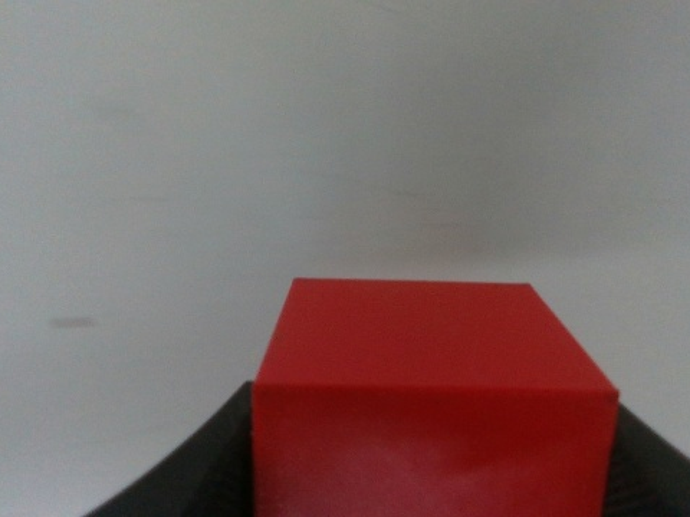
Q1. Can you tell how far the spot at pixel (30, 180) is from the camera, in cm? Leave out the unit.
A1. 17.9

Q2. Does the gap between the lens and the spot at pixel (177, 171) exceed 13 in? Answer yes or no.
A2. No

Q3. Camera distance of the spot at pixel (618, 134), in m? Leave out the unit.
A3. 0.175

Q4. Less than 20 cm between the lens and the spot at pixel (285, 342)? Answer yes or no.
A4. Yes

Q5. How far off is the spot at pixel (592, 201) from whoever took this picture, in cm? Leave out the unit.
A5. 17.8

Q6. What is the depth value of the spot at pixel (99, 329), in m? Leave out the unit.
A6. 0.188

